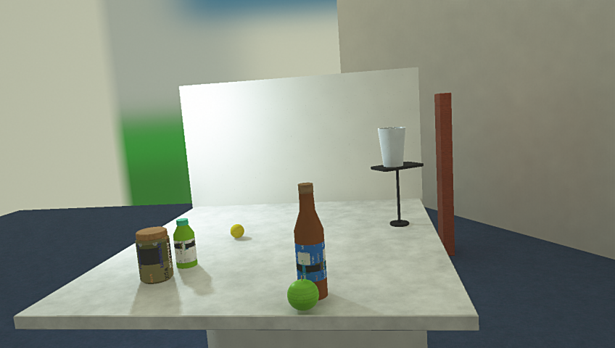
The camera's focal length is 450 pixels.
Distance from camera to the bottle at (310,241): does it exceed 2 meters?
Answer:
No.
What is the Euclidean distance between the bottle at (310,241) and the ball at (237,230), in meters?
Answer:
0.52 meters.
Pixel (241,230) and pixel (160,251): which of them is farther from the lens?
Answer:
Pixel (241,230).
I want to know how far pixel (193,146) is from the camera. Answer in meters.
Answer:
1.83 meters.
Compare the depth of pixel (318,249) and the cup at (392,146); which is closer to the camera?
Answer:
Pixel (318,249).
Which is the more distant of pixel (101,270) and pixel (314,284)?
Answer:
Pixel (101,270).
Find the distance between the cup at (392,146) and pixel (241,230). Answer in meters.
Answer:
0.51 meters.
How far back from the lens is the ball at (237,230), in meters?
Answer:
1.35 meters.
